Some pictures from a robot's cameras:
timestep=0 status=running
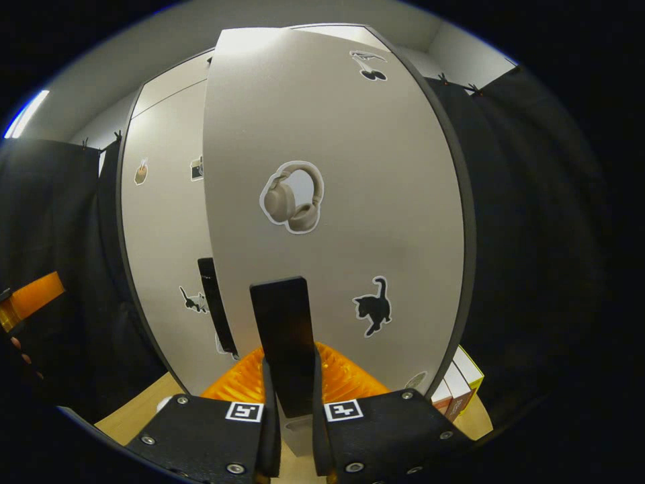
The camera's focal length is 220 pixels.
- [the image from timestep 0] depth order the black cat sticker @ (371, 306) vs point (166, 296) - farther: point (166, 296)
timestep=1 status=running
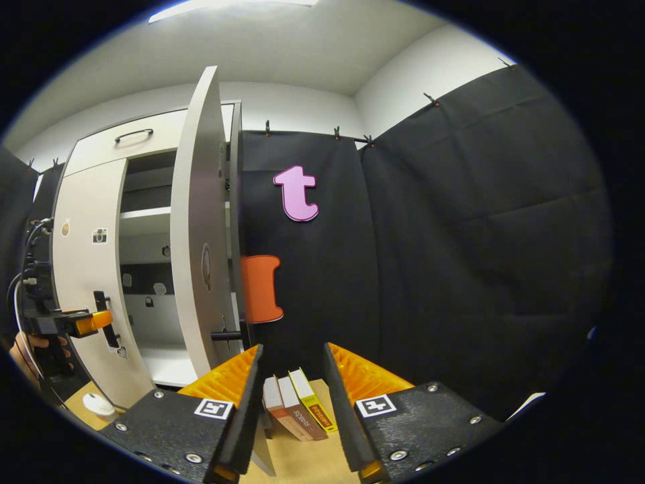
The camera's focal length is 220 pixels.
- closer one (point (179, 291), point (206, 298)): point (179, 291)
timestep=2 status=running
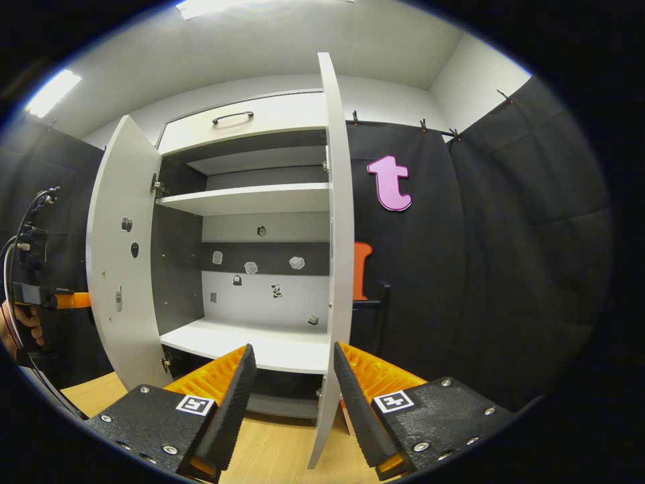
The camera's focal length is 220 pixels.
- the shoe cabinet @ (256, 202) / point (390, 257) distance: 588 millimeters
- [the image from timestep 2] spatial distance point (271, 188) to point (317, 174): 328 millimeters
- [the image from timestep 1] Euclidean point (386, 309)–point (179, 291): 972 millimeters
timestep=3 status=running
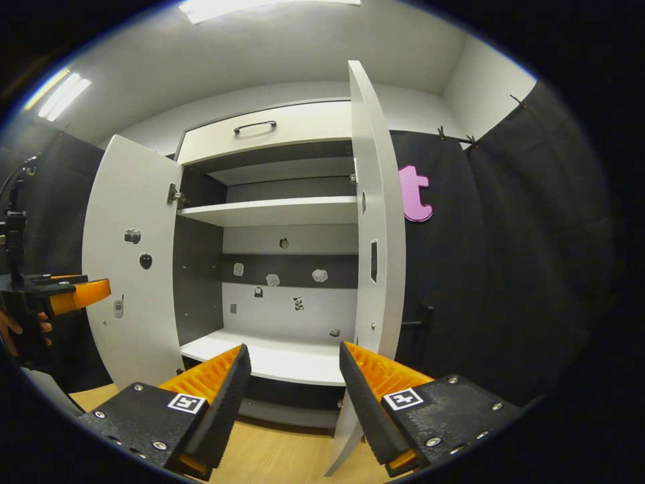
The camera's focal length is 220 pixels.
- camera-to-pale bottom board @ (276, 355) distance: 602 millimeters
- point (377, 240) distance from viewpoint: 200 millimeters
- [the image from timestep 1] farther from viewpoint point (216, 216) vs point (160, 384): point (160, 384)
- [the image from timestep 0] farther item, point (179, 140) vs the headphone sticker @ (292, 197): point (179, 140)
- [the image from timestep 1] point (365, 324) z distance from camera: 936 millimeters
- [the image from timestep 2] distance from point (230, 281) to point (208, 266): 111 millimeters
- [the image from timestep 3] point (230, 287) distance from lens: 776 millimeters
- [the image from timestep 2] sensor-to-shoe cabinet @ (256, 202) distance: 552 millimeters
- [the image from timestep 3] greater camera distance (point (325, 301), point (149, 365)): point (325, 301)
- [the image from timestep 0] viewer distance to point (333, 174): 172 millimeters
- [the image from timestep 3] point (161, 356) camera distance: 421 millimeters
